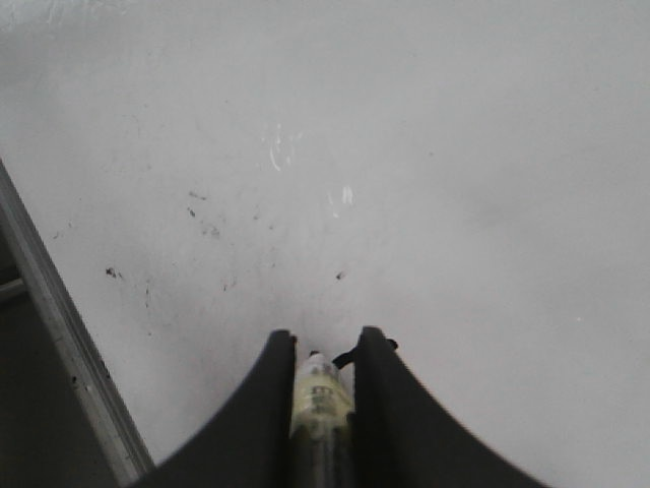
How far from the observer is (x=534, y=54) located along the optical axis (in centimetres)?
17.1

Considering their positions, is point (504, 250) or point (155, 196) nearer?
point (504, 250)

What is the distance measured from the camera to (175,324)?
226mm

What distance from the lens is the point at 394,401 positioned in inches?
3.21

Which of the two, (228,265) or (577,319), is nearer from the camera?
(577,319)

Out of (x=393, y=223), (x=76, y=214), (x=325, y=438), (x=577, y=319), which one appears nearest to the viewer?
(x=325, y=438)

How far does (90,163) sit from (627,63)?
0.816 ft

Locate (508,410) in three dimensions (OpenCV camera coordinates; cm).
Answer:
(5.7, 5.6, 15.9)

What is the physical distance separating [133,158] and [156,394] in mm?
117

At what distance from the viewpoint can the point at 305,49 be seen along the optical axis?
21.7 centimetres

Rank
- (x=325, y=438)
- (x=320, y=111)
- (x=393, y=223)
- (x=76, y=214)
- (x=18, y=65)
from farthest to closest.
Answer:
(x=18, y=65), (x=76, y=214), (x=320, y=111), (x=393, y=223), (x=325, y=438)

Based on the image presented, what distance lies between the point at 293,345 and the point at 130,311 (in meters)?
0.16

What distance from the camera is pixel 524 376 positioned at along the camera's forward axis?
15.8 cm

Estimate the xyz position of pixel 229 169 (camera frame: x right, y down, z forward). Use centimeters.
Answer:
(-4.6, -2.9, 22.6)

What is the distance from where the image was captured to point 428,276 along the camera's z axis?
177mm

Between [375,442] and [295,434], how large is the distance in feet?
0.06

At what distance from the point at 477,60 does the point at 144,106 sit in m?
0.17

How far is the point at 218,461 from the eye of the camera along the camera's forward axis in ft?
0.21

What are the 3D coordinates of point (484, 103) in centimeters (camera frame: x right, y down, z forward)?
(5.5, -4.6, 17.7)

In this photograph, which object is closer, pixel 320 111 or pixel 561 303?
pixel 561 303

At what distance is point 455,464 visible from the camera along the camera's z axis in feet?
0.21

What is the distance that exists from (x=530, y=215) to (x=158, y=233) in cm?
16.6

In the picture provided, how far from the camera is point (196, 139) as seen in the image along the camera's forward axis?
0.24 metres
